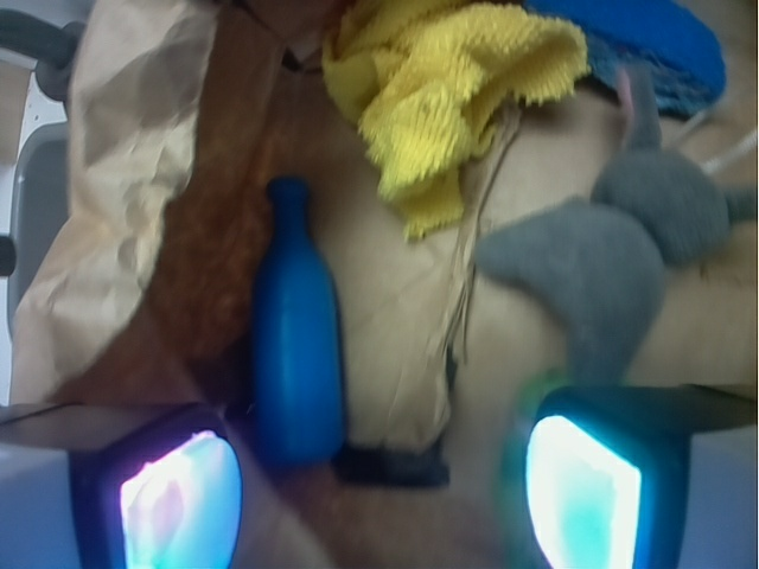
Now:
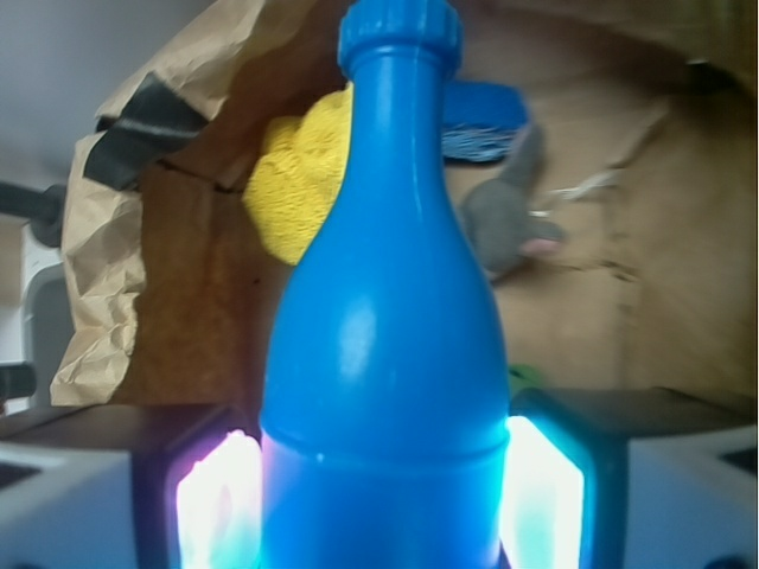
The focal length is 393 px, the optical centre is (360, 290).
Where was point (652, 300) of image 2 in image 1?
out of view
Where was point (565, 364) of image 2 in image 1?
[662, 377]
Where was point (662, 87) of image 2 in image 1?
out of view
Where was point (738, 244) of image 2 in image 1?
out of view
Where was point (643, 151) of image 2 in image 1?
out of view
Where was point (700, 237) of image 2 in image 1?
out of view
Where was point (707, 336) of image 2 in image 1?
out of view
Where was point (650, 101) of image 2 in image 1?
out of view
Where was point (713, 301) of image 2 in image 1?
out of view
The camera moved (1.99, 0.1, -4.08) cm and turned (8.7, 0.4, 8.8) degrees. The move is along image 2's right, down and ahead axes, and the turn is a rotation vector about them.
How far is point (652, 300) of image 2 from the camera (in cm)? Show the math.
Same point in image 1: out of view, so can't triangulate
Estimated depth ≈ 15.1 cm
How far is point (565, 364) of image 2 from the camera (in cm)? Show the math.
Same point in image 1: (662, 377)
Lens distortion: too large to triangulate
Estimated depth ≈ 16.2 cm
